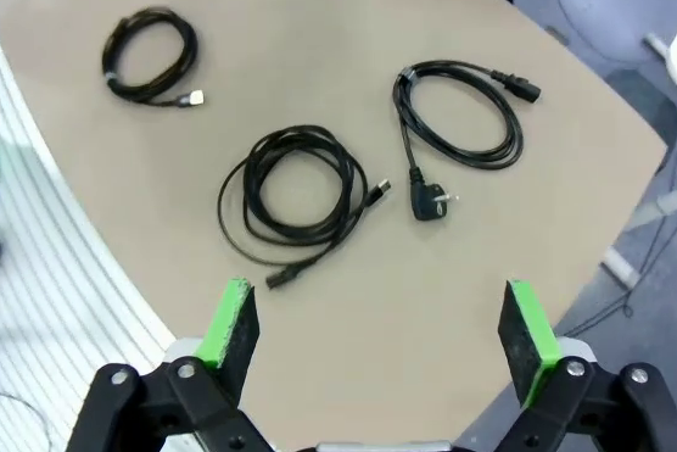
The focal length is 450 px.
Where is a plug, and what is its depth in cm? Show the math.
Pixel: (430, 200)
Edge pixels: (410, 188), (445, 215)
Size in the image = sqrt((445 - 410)^2 + (215 - 188)^2) = 44 px
Real size ≈ 4.6 cm
Depth = focal length * real size / size in the image = 450 * 4.6 / 44 = 47.0 cm
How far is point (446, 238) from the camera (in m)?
0.467
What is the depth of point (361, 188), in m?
0.481
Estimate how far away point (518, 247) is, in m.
0.464
